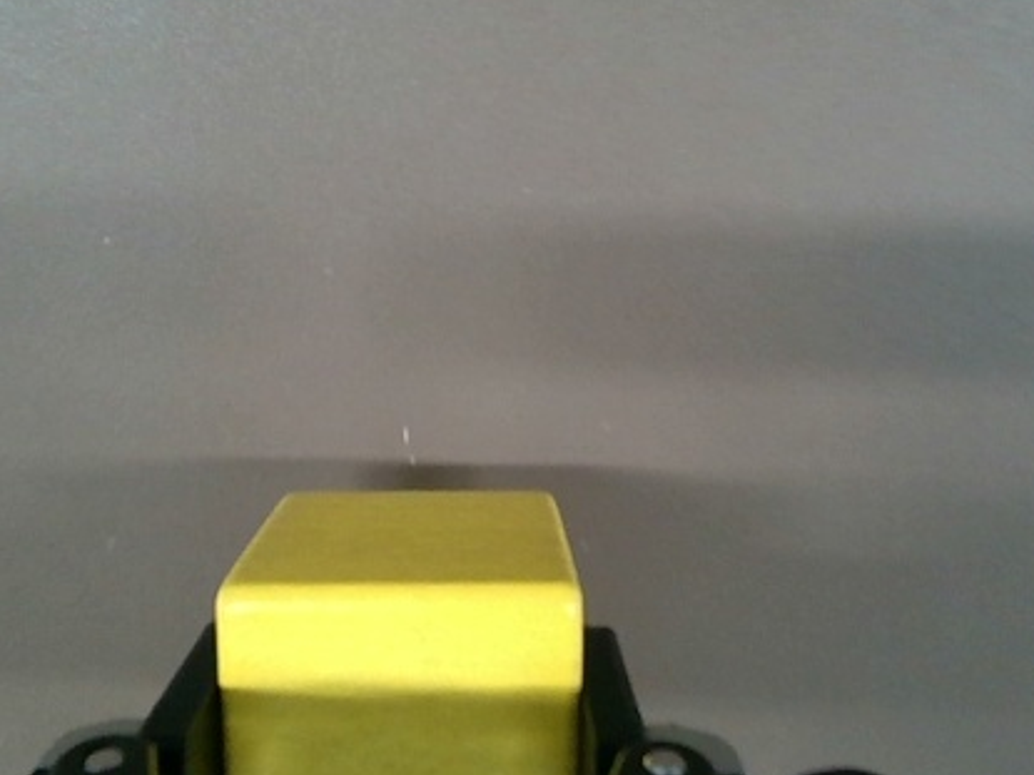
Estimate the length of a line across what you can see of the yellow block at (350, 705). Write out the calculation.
Real size ≈ 5.0 cm
Opposite edges: (222, 705), (579, 705)
Size in the image = 579 − 222 = 357 px
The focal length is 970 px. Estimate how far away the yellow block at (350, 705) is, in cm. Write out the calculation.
Distance from the camera = focal length × real size ÷ size in the image = 970 × 5.0 ÷ 357 = 13.6 cm
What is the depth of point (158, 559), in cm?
21.5
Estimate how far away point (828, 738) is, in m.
0.220
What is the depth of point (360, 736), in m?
0.135
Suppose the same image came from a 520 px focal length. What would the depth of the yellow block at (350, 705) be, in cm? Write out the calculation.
Distance from the camera = focal length × real size ÷ size in the image = 520 × 5.0 ÷ 357 = 7.3 cm
